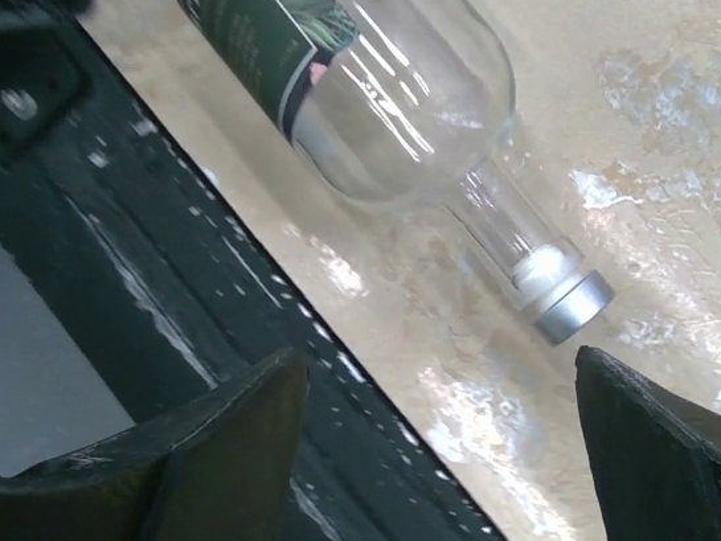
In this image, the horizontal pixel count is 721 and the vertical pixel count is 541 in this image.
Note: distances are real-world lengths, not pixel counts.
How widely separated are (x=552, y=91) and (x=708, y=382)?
0.504 feet

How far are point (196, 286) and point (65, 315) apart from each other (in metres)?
0.08

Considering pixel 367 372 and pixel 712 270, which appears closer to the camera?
pixel 712 270

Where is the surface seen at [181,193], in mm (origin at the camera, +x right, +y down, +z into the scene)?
(-92, -40, 318)

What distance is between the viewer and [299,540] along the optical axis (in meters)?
0.28

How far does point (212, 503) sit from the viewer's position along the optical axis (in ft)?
0.30

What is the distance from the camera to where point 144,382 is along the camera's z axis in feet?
1.03

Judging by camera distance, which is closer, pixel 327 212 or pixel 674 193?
pixel 674 193

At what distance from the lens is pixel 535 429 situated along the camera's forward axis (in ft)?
0.86

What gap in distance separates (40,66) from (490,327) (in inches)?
10.94

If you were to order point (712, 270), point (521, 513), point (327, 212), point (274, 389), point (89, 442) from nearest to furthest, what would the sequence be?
1. point (274, 389)
2. point (712, 270)
3. point (521, 513)
4. point (327, 212)
5. point (89, 442)

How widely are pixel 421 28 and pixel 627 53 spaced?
11.6cm

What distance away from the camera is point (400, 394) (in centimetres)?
28.2

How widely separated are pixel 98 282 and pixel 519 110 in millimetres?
236

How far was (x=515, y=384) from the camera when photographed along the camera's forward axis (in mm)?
266

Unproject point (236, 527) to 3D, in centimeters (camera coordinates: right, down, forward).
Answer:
(-2.1, 4.4, 10.0)

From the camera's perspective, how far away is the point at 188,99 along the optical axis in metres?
0.32

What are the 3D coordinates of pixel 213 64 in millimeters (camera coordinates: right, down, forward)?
(-75, -108, 318)

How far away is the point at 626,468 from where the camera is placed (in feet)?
0.35

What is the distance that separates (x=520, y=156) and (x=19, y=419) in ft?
0.99

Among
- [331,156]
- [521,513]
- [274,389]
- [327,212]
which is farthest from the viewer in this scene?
[327,212]

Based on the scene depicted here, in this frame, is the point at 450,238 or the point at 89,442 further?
the point at 89,442

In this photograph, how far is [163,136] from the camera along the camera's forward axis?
0.32m
